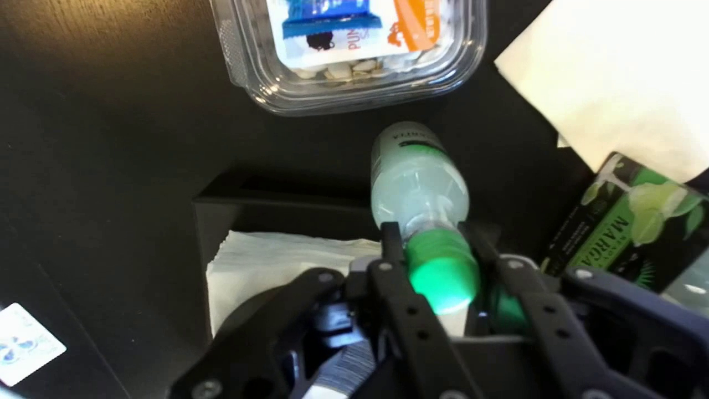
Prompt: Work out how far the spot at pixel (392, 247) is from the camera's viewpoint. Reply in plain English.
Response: From the viewpoint of this photo, the spot at pixel (392, 247) is 143 millimeters away.

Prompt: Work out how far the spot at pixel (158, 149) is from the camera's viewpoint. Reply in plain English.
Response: From the viewpoint of this photo, the spot at pixel (158, 149) is 317 millimeters away.

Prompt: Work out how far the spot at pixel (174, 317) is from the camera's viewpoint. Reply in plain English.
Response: From the viewpoint of this photo, the spot at pixel (174, 317) is 380 millimeters away.

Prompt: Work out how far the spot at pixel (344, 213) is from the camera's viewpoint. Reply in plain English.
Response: From the viewpoint of this photo, the spot at pixel (344, 213) is 287 millimeters away.

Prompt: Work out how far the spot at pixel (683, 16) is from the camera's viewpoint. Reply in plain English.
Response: From the viewpoint of this photo, the spot at pixel (683, 16) is 258 millimeters away.

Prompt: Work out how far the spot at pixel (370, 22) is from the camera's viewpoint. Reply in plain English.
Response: From the viewpoint of this photo, the spot at pixel (370, 22) is 198 millimeters away.

